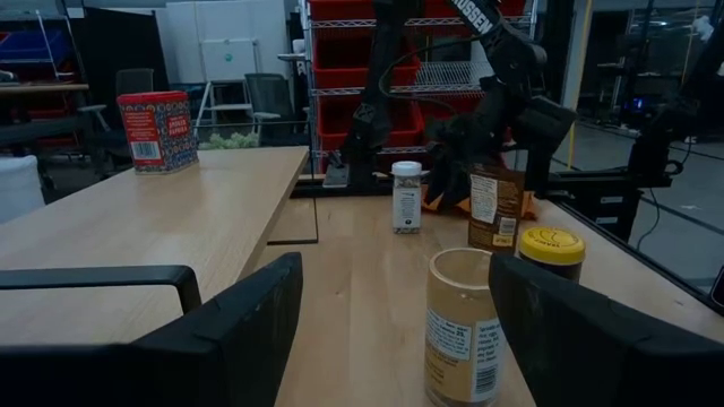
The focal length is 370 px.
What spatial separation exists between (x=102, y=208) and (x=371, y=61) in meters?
0.516

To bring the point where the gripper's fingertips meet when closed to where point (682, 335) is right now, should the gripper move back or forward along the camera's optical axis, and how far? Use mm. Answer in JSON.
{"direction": "back", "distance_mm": 48}

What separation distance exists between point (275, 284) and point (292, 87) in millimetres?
3723

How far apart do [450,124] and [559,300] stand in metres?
0.494

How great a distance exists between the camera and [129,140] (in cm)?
38.0

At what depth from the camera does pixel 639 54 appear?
4585mm

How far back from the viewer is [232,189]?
33.1cm

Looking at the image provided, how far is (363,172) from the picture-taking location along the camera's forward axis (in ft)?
2.467

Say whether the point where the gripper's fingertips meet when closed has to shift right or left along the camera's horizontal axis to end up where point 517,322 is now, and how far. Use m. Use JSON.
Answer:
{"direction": "right", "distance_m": 0.028}

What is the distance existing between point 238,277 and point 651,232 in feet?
8.910

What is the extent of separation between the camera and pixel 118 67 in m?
3.531

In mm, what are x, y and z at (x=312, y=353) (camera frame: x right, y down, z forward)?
(-48, 135, 337)

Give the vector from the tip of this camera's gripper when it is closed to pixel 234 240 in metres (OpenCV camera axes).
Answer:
(-0.090, 0.002, 0.117)

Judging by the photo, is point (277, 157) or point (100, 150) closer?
point (277, 157)

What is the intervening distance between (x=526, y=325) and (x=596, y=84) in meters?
5.853

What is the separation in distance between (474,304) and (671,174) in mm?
810

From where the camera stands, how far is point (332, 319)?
0.383 m

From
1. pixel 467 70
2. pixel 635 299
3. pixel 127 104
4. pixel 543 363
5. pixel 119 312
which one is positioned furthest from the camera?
pixel 467 70

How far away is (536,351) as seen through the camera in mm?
83

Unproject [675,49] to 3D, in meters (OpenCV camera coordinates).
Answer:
(3.777, -1.912, 4.396)

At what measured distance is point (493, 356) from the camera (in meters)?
0.253

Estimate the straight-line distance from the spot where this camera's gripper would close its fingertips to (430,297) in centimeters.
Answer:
15.9

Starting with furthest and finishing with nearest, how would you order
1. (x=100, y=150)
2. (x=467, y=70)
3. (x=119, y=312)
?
(x=100, y=150)
(x=467, y=70)
(x=119, y=312)

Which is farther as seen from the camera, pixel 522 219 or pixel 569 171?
pixel 569 171

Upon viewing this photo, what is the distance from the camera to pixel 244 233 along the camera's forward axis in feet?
0.772

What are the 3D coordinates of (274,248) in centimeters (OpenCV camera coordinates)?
(-13.4, 6.1, 54.4)

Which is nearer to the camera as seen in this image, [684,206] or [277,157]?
[277,157]
